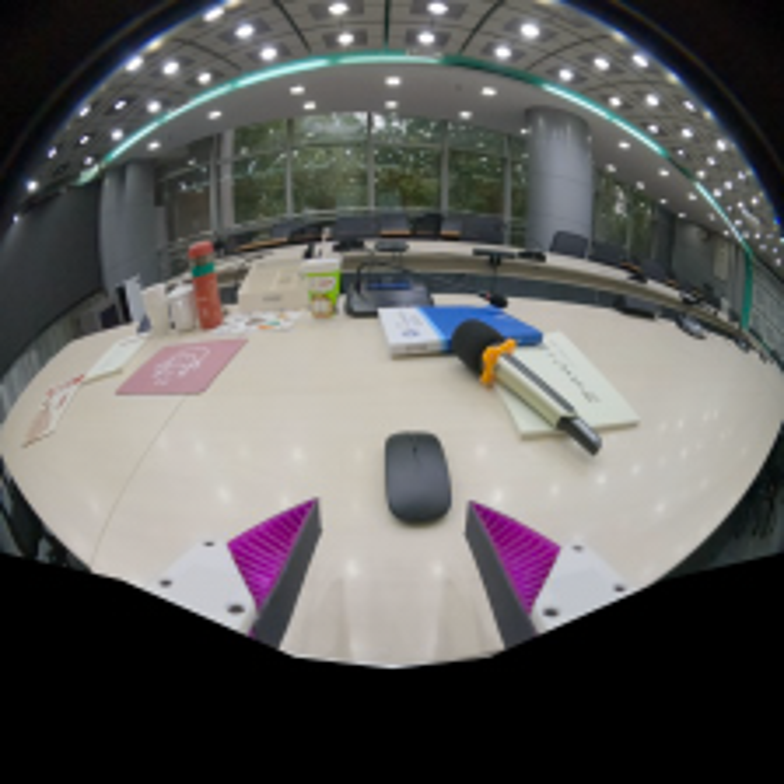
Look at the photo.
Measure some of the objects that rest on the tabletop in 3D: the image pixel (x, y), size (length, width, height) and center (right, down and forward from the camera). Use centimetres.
black computer mouse: [414, 463]; [8.7, 5.3, 2.6]; [2.2, 8.0, 27.4] cm

